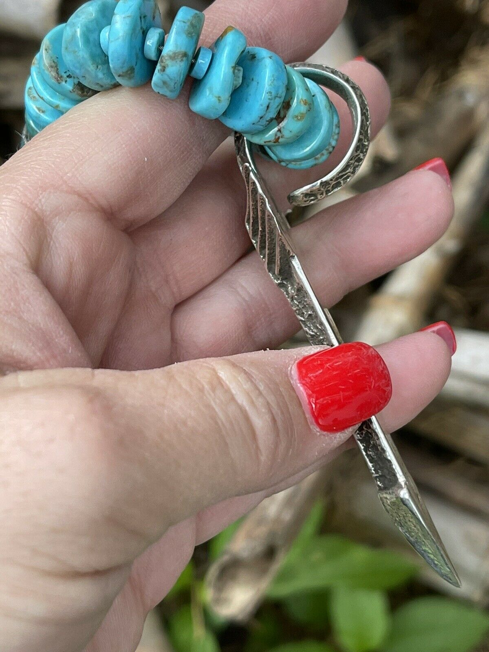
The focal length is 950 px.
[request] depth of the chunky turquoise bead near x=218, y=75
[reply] 18.5 centimetres
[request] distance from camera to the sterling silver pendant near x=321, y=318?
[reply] 20.1 centimetres
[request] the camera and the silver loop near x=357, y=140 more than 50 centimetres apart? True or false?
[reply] False
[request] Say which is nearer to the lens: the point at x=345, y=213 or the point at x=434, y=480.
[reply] The point at x=345, y=213
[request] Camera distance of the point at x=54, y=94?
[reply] 20.4 centimetres
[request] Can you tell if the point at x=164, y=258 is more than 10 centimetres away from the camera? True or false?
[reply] True
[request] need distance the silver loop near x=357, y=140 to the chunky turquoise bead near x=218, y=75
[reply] 3.2 centimetres
